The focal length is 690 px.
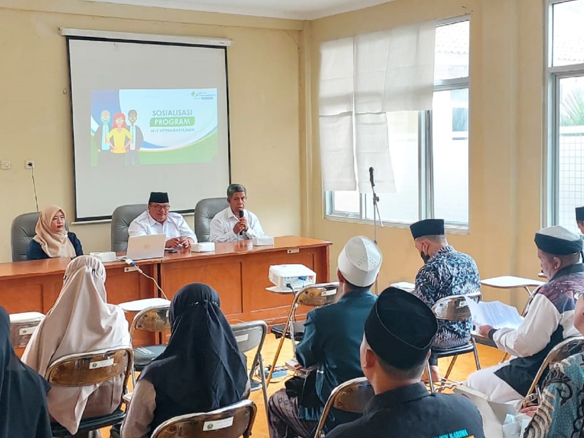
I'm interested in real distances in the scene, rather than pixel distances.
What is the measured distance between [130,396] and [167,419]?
631 millimetres

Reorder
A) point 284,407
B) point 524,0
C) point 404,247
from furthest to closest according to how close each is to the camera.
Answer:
1. point 404,247
2. point 524,0
3. point 284,407

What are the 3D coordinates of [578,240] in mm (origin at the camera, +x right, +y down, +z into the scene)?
(1254, 94, 3070)

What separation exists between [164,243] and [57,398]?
2443 mm

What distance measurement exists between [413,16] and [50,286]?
13.4 feet

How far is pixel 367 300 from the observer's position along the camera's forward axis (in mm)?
2774

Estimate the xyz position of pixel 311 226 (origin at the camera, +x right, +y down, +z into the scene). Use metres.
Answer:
(0.22, 0.09, 8.01)

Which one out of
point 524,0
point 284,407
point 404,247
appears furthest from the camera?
point 404,247

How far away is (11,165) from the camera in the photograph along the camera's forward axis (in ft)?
20.1

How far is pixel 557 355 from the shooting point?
262 centimetres

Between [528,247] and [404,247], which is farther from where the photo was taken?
[404,247]

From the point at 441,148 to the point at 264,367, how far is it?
280 centimetres

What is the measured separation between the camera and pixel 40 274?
4530 mm

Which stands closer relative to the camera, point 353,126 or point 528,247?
point 528,247

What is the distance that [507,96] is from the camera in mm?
5620

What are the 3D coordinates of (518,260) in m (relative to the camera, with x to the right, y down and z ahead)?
(1.87, 0.34, 5.77)

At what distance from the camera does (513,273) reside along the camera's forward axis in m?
5.77

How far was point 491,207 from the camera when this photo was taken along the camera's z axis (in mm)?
5856

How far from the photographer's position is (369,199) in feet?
23.7

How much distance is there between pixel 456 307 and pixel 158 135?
4.13 m

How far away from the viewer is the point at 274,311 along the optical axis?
18.7ft

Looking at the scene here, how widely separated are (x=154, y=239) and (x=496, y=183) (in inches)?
113
